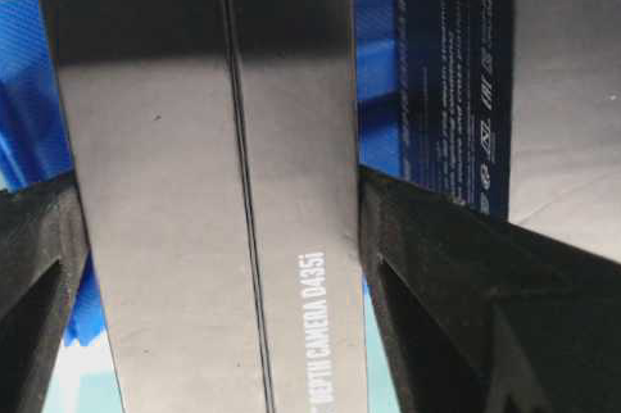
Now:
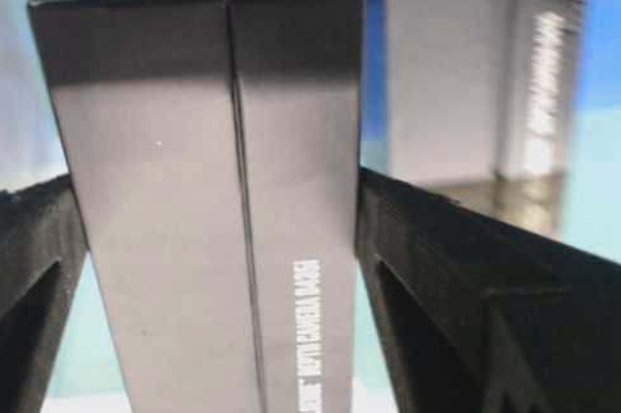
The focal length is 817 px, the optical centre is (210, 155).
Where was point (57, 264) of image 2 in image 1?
on the gripper
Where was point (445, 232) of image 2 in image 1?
on the gripper
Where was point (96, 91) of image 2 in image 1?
moved
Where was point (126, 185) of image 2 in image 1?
moved
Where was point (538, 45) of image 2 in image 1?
out of view
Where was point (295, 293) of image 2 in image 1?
moved
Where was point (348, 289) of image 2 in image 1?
moved
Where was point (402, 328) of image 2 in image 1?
on the gripper
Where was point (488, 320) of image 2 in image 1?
on the gripper
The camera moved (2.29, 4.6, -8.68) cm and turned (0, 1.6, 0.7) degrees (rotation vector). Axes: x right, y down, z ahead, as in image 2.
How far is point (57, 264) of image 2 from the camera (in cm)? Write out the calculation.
Same point in image 1: it moves with the camera, so can't triangulate
Estimated depth ≈ 14.2 cm
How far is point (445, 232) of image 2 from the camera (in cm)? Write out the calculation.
Same point in image 1: it moves with the camera, so can't triangulate
Estimated depth ≈ 11.8 cm
